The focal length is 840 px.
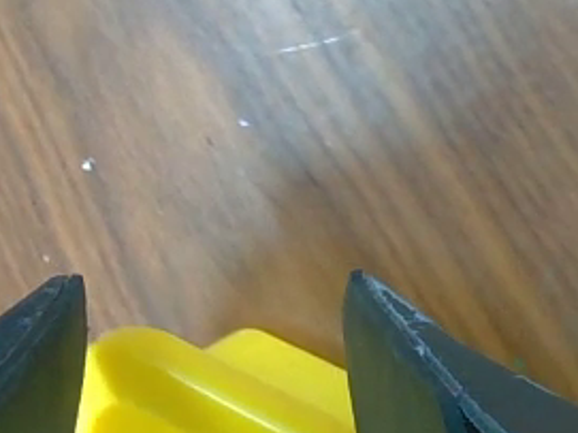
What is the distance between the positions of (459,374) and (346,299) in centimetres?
5.4

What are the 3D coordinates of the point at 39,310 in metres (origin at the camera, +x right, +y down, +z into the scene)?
(-0.037, 0.014, 0.121)

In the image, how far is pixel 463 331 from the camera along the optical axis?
0.635 feet

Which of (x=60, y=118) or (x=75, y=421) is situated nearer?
(x=75, y=421)

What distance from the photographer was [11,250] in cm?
23.4

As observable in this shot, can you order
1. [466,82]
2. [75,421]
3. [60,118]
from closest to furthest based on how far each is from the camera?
1. [75,421]
2. [466,82]
3. [60,118]

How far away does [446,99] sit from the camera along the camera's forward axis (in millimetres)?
186

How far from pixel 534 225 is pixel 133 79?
10.3 cm

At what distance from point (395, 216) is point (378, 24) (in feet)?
0.14

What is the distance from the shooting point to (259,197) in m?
0.20

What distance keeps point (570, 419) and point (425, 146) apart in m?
0.11

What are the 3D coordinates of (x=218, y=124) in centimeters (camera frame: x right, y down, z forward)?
(-1.8, -2.3, 20.5)

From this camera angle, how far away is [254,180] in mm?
205

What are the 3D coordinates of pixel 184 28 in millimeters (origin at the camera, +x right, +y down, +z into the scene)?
(-26, -46, 204)

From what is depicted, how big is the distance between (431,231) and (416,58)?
3.9 cm

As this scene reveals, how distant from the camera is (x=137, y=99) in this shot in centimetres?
21.2

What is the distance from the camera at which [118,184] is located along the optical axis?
0.22 meters

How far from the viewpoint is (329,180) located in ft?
0.65

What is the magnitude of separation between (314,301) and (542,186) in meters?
0.06

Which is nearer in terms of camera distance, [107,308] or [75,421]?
[75,421]

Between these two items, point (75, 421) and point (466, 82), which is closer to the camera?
point (75, 421)

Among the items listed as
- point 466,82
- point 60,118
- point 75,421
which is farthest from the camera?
point 60,118

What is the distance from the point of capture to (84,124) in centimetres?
21.9
